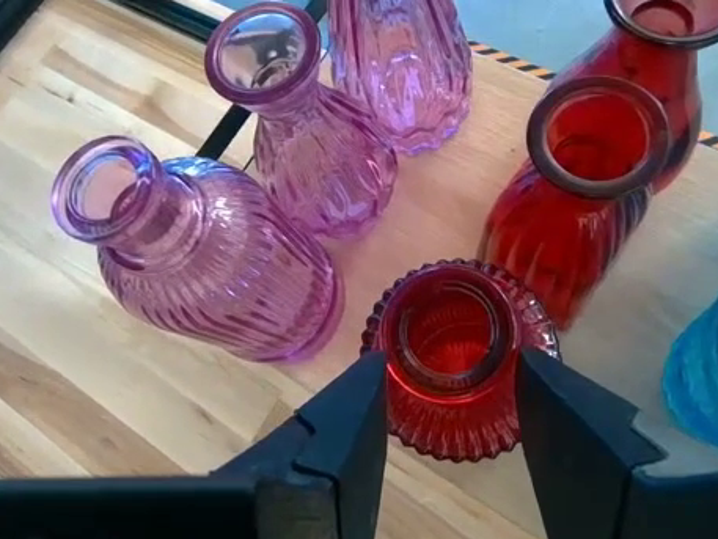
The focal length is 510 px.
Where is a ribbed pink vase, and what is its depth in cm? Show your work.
Location: (216, 272)
Opposite edges: (167, 329), (227, 165)
Apparent size = √((227 − 167)² + (329 − 165)²) = 175 px
True size ≈ 5.6 cm
Depth = focal length × true size ÷ apparent size = 510 × 5.6 ÷ 175 = 16.3 cm
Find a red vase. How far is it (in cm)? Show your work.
Location: (456, 319)
Opposite edges: (412, 445), (496, 267)
Apparent size = √((496 − 412)² + (445 − 267)²) = 197 px
True size ≈ 4.5 cm
Depth = focal length × true size ÷ apparent size = 510 × 4.5 ÷ 197 = 11.6 cm
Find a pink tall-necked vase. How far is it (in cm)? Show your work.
Location: (324, 150)
Opposite edges: (255, 150), (344, 94)
Apparent size = √((344 − 255)² + (150 − 94)²) = 105 px
True size ≈ 4.1 cm
Depth = focal length × true size ÷ apparent size = 510 × 4.1 ÷ 105 = 19.9 cm
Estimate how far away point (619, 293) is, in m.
0.231
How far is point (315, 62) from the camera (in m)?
0.153
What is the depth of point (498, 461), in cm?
21.8
